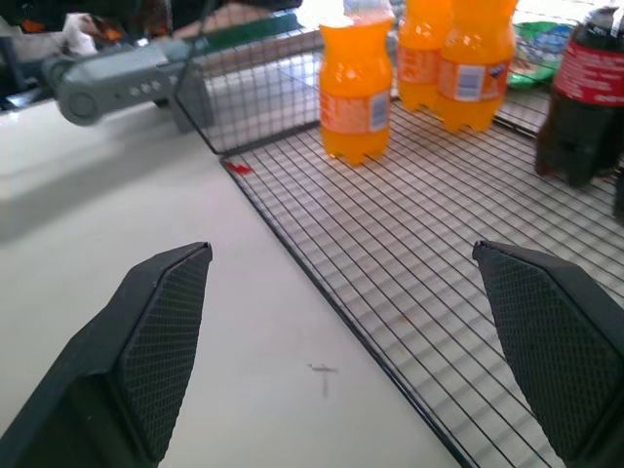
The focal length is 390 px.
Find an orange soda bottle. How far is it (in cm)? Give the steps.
Pixel: (480, 46)
Edge pixels: (442, 60), (508, 68)
Apparent span = √((508 - 442)² + (68 - 60)²) = 66 px
Real span ≈ 5.8 cm
Depth = focal length · real span / apparent span = 390 · 5.8 / 66 = 34.3 cm
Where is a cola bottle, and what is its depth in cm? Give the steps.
Pixel: (581, 134)
Edge pixels: (579, 23), (579, 185)
Apparent span = 185 - 23 = 162 px
Real span ≈ 11.3 cm
Depth = focal length · real span / apparent span = 390 · 11.3 / 162 = 27.2 cm
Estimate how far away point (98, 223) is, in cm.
32.2
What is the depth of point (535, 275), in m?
0.076
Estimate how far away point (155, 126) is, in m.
0.452
